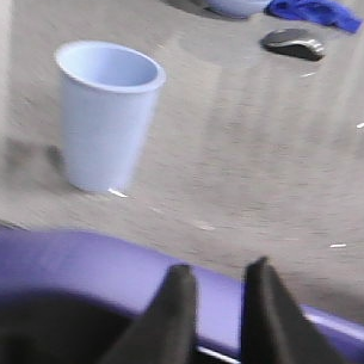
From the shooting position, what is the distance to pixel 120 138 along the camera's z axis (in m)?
0.481

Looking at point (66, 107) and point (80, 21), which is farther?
point (80, 21)

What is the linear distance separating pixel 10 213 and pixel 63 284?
265 millimetres

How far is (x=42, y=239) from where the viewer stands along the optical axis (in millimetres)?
230

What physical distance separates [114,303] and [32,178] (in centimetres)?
31.3

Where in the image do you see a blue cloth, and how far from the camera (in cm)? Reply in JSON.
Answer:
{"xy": [315, 7], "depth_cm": 108.3}

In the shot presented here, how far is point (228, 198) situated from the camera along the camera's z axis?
54.4 cm

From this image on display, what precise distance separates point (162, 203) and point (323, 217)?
15.5cm

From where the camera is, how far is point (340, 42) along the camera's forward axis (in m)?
1.022

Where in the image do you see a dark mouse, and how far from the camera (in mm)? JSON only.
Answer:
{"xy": [294, 43], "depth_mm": 880}

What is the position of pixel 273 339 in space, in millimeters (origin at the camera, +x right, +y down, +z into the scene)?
(14, 23, 88)

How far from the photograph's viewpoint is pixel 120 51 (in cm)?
51.1

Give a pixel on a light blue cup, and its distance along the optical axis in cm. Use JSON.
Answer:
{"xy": [104, 115], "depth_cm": 46.3}

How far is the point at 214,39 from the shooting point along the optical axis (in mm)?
885

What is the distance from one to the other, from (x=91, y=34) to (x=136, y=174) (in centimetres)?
32.2

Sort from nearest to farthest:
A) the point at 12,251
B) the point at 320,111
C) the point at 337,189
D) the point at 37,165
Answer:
the point at 12,251, the point at 37,165, the point at 337,189, the point at 320,111

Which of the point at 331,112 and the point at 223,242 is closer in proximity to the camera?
the point at 223,242

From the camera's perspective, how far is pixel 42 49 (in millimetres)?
709

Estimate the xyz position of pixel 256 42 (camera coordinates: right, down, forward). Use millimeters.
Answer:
(118, -222, 919)

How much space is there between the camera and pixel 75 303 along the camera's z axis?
0.695 feet
